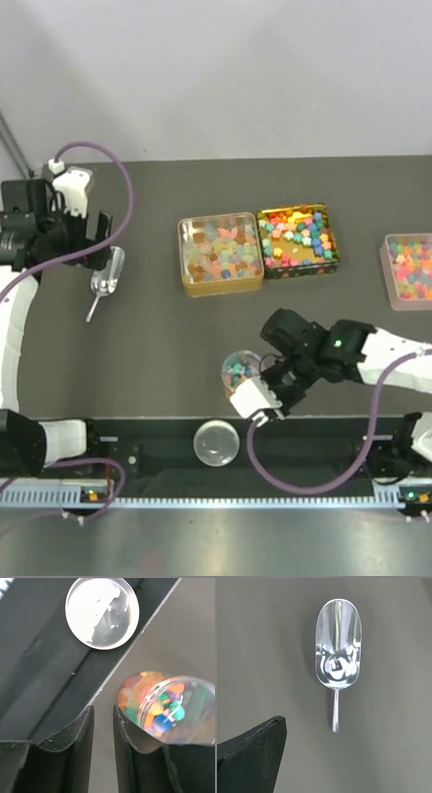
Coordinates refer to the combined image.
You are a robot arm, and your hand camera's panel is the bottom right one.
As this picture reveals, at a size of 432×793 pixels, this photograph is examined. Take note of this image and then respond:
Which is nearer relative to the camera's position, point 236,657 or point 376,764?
point 376,764

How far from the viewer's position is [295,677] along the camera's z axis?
0.387 meters

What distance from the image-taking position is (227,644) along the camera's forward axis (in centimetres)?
40.3

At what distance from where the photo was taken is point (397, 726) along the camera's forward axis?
0.365m

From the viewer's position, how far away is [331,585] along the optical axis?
371 millimetres

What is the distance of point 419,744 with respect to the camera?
361mm

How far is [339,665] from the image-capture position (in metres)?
0.342

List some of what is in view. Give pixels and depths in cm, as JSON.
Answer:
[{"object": "metal scoop", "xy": [338, 656], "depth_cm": 33.5}]

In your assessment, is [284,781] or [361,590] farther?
[284,781]

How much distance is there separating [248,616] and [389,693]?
0.777ft

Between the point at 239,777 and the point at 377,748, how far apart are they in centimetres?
30.2

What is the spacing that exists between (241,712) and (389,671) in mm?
233

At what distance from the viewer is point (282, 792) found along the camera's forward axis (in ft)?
1.314

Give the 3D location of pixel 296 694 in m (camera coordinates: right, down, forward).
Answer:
(-0.040, 0.014, 0.388)

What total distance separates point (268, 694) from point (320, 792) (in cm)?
16.7

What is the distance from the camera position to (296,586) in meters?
0.380

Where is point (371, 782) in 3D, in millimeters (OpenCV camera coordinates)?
(70, 146, 376)

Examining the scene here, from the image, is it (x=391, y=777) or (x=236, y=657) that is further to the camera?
(x=236, y=657)
